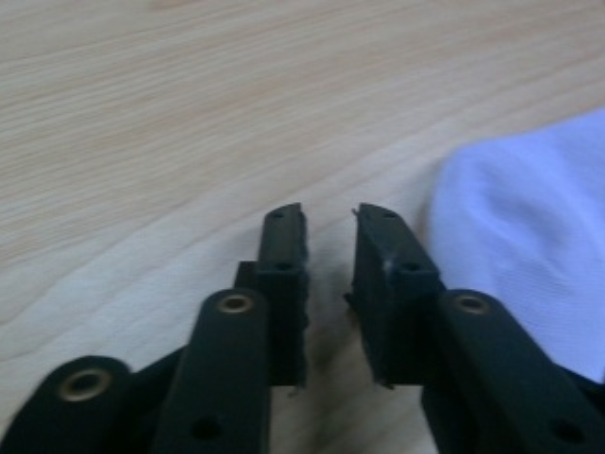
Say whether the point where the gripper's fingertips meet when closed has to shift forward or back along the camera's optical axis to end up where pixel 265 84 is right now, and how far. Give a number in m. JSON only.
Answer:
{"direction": "forward", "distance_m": 0.030}

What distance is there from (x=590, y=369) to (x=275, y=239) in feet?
0.276

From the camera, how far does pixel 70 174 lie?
0.418 feet

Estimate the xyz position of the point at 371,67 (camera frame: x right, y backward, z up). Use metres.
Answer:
(0.025, -0.148, 0.057)

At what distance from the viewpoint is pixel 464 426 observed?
0.062m

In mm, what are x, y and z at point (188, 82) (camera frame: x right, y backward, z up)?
(-41, -145, 51)

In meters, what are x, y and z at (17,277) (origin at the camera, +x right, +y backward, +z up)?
(-0.080, -0.112, -0.014)

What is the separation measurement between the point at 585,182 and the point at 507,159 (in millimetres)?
24

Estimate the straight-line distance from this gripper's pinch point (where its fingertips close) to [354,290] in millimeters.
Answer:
13

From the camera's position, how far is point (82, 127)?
136 mm

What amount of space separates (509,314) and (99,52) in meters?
0.160

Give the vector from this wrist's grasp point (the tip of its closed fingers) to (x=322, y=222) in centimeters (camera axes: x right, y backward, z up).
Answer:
(-0.1, -0.7, 0.9)

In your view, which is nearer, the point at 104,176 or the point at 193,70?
the point at 104,176

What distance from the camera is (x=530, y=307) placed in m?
0.110

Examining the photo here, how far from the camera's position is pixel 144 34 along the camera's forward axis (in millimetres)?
156

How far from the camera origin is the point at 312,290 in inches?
4.38

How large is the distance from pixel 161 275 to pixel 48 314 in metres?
0.031

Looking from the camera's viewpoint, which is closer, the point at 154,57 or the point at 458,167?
the point at 458,167

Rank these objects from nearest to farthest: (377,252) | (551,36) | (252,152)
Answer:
1. (377,252)
2. (252,152)
3. (551,36)

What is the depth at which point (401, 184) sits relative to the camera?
0.414 feet

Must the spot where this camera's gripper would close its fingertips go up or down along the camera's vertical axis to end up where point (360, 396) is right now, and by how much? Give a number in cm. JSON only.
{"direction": "down", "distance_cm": 3.3}

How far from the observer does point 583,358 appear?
0.104 meters

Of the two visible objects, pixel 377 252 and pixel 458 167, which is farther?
pixel 458 167

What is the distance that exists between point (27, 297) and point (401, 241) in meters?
0.100

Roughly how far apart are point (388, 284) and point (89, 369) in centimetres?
5.1

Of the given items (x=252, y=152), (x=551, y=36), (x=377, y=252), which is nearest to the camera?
(x=377, y=252)

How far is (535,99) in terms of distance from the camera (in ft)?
0.464
